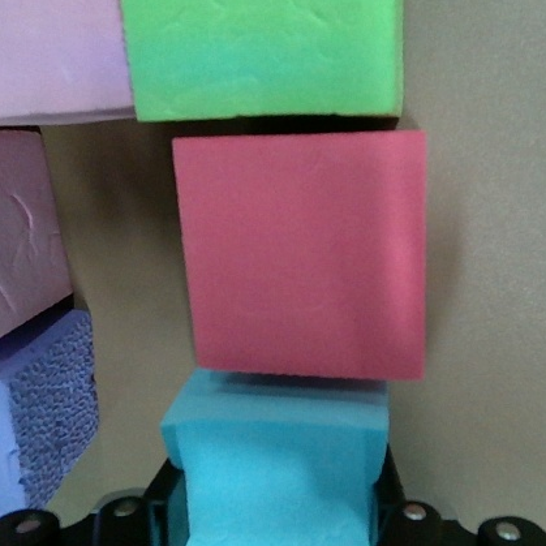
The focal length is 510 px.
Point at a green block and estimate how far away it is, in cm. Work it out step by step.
Pixel: (220, 44)
Endpoints: (127, 47), (400, 47)
Size in the image = 400 - 127 = 273 px
Actual size: about 5.9 cm
Depth = focal length * actual size / size in the image = 510 * 5.9 / 273 = 11.0 cm
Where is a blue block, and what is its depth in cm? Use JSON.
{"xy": [278, 455], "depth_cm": 13.5}
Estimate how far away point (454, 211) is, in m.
0.167
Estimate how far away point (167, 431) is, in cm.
13.4
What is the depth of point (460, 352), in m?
0.182
